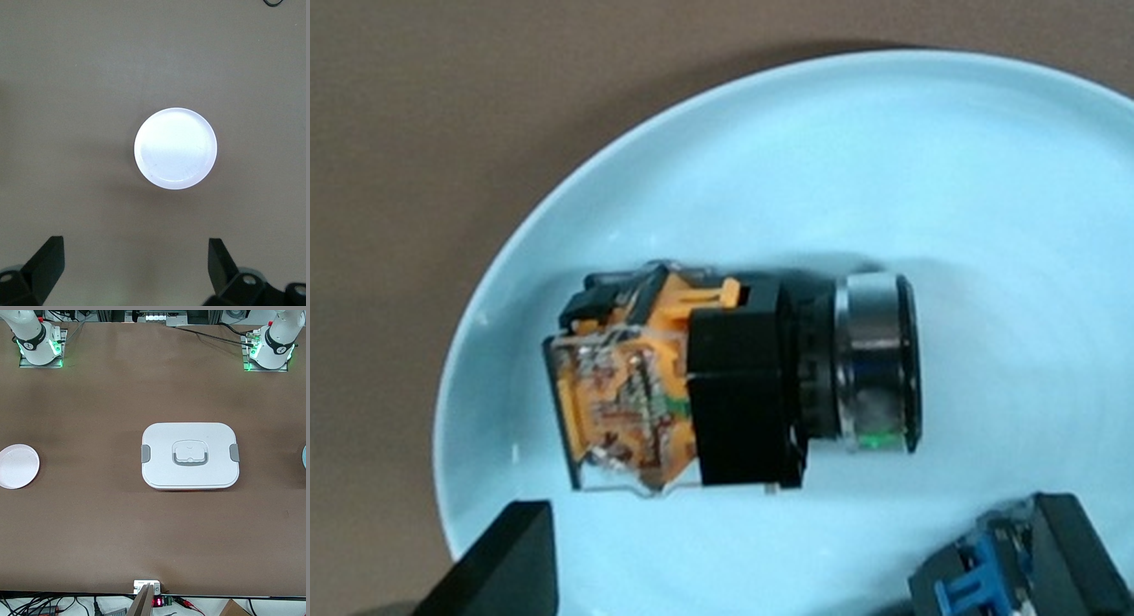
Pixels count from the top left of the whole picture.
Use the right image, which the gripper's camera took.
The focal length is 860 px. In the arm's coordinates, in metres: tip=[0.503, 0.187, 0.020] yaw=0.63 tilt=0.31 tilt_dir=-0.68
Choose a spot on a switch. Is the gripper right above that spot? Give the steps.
Switch: pixel (718, 384)
Where the gripper would land: (794, 418)
Error right in the image ≈ -0.013 m
Error up in the image ≈ 0.031 m
Image right, in the arm's axes = (cos(yaw), sin(yaw)) = (cos(0.63), sin(0.63)) = (0.808, 0.589)
Image up, in the arm's axes = (-sin(yaw), cos(yaw)) = (-0.589, 0.808)
Move = error right * image right + error up * image up = -0.013 * (0.808, 0.589) + 0.031 * (-0.589, 0.808) = (-0.029, 0.017) m
New position = tip + move = (0.503, 0.187) + (-0.029, 0.017) = (0.474, 0.204) m
Length of the move = sqrt((-0.029)^2 + 0.017^2) = 0.034 m
Lined up (within 0.02 m)? 0.034 >= 0.02, so no
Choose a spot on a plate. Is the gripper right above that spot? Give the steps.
Plate: pixel (1110, 249)
Where the gripper would land: (794, 418)
Error right in the image ≈ 0.069 m
Error up in the image ≈ 0.039 m
Image right, in the arm's axes = (cos(yaw), sin(yaw)) = (cos(0.63), sin(0.63)) = (0.808, 0.589)
Image up, in the arm's axes = (-sin(yaw), cos(yaw)) = (-0.589, 0.808)
Move = error right * image right + error up * image up = 0.069 * (0.808, 0.589) + 0.039 * (-0.589, 0.808) = (0.033, 0.072) m
New position = tip + move = (0.503, 0.187) + (0.033, 0.072) = (0.536, 0.259) m
Length of the move = sqrt(0.033^2 + 0.072^2) = 0.079 m
Lined up (within 0.02 m)? 0.079 >= 0.02, so no
